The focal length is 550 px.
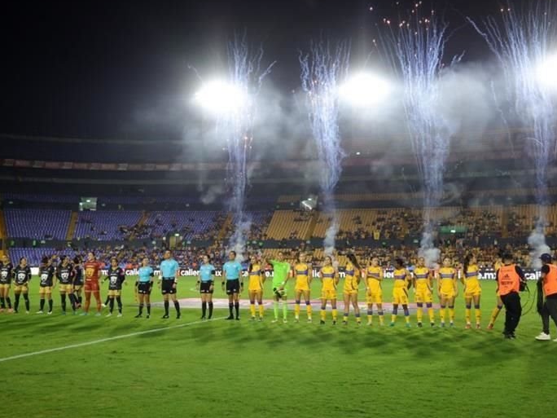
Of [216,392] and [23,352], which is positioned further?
[23,352]

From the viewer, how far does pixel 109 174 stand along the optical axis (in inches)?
2948

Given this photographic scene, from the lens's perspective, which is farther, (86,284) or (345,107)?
(345,107)

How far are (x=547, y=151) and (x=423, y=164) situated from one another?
522 inches

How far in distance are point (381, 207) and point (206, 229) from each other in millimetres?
21740

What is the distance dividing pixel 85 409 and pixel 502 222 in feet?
190

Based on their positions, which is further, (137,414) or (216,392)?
(216,392)

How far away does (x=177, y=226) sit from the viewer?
69516 mm

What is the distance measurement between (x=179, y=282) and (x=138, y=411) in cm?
3649

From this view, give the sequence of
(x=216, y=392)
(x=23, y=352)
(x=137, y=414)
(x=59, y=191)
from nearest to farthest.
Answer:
(x=137, y=414) < (x=216, y=392) < (x=23, y=352) < (x=59, y=191)

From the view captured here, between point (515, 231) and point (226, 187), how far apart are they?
3610 centimetres

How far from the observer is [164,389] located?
814 centimetres

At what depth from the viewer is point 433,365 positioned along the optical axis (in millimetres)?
10172

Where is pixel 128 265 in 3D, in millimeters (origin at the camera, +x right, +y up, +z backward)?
(-15434, -5769, -55790)

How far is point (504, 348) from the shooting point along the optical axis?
40.4 feet

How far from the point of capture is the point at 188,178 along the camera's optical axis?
75.1 m

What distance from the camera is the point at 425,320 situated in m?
17.7

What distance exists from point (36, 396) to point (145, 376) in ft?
6.14

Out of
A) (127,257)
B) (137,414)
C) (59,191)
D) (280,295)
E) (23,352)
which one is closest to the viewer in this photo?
(137,414)

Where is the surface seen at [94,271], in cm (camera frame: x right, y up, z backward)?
(-668, -227, -1963)

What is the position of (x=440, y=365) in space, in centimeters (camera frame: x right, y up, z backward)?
(298, -289, -1018)

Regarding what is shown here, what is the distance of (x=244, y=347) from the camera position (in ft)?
40.4

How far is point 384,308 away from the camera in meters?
22.3
